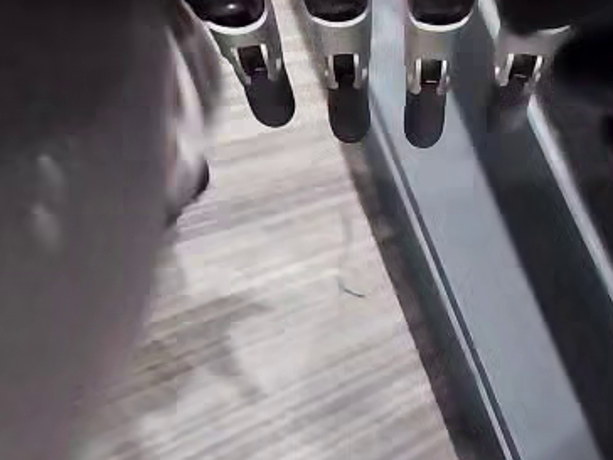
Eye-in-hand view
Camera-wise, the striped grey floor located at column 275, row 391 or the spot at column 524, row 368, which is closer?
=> the spot at column 524, row 368
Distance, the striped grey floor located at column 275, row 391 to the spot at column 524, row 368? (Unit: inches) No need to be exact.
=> 11 in
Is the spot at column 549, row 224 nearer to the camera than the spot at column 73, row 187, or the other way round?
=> the spot at column 73, row 187
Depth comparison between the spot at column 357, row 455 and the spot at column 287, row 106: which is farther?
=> the spot at column 357, row 455
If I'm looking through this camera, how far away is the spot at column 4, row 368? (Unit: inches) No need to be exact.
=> 5 in
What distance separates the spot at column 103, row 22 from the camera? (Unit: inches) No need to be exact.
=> 5 in
